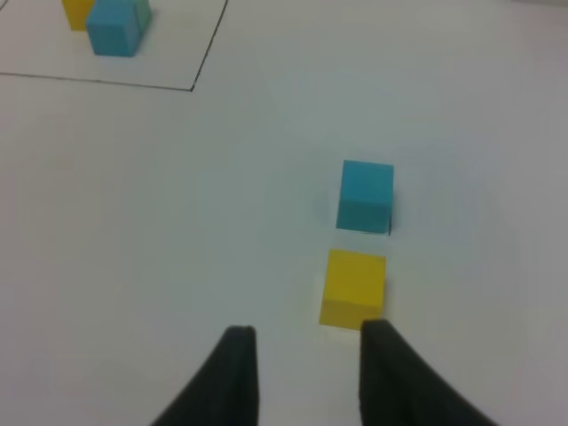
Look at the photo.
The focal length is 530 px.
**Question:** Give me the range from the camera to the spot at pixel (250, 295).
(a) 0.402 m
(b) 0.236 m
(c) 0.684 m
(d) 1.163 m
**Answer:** a

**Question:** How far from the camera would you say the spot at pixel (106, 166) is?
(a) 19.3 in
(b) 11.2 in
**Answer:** a

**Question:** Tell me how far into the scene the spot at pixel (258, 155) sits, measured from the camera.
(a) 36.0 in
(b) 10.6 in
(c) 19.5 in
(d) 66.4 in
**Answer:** c

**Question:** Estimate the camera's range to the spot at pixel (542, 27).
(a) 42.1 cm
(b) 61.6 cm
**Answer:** b

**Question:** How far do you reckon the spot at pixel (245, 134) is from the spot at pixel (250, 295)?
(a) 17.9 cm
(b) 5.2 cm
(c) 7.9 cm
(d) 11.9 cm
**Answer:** a

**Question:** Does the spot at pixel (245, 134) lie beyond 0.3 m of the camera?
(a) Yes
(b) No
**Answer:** a

